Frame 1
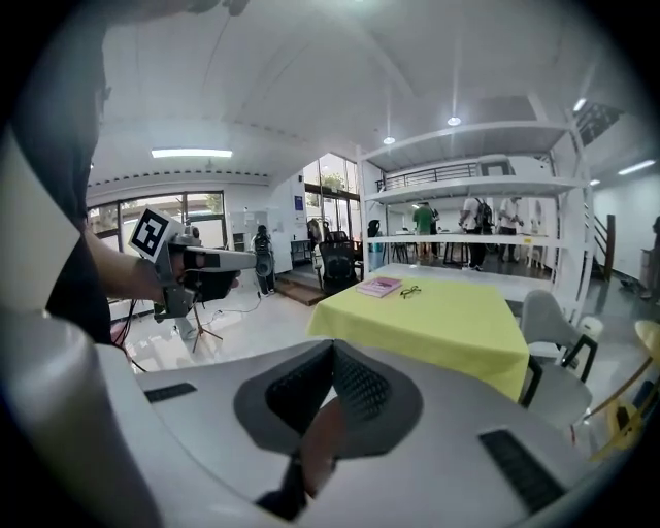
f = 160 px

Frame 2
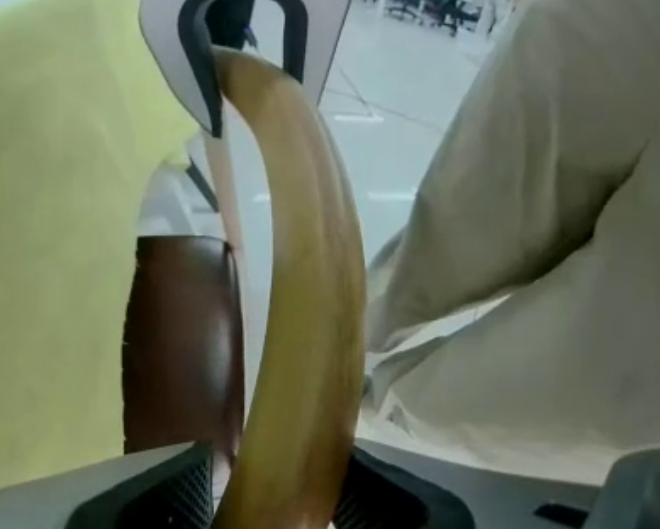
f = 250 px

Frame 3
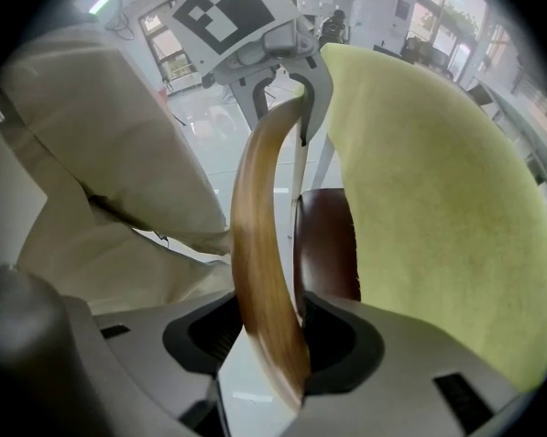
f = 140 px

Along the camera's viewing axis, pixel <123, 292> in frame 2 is 0.18 m out.
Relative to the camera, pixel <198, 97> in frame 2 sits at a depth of 0.13 m.
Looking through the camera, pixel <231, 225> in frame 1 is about 3.03 m away.
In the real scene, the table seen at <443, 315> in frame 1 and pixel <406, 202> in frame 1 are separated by 1.63 m, point to point.
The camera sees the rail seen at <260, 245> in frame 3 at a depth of 0.09 m.
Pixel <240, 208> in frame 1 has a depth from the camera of 3.52 m.
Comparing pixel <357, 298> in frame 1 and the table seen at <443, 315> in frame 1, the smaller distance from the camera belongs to the table seen at <443, 315> in frame 1.
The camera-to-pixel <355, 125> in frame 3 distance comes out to 0.20 m.
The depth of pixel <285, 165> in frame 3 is 1.13 m.
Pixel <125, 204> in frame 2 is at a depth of 0.20 m.
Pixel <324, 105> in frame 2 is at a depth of 1.47 m.
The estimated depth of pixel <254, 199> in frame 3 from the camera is 0.09 m.
